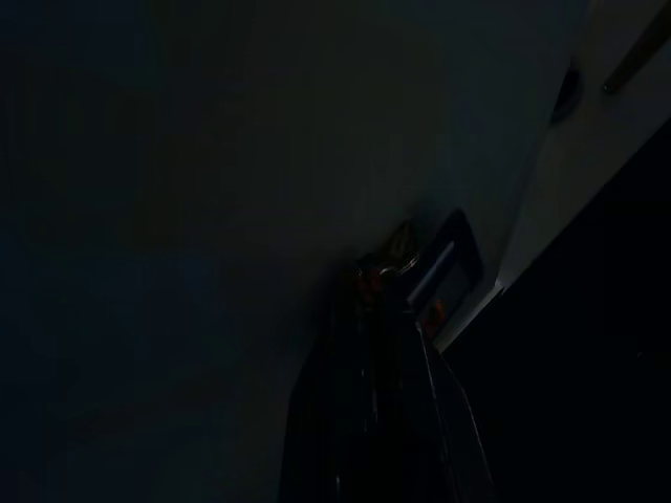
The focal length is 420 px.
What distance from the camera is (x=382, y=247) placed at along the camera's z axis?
113 mm

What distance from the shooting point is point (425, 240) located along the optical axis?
12.5cm

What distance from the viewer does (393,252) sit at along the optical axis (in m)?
0.113

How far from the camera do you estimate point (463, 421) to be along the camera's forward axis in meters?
0.066

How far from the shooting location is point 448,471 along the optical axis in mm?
59

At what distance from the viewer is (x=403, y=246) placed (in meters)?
0.116

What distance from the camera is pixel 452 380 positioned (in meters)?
0.073

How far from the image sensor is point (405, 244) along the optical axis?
11.7 centimetres
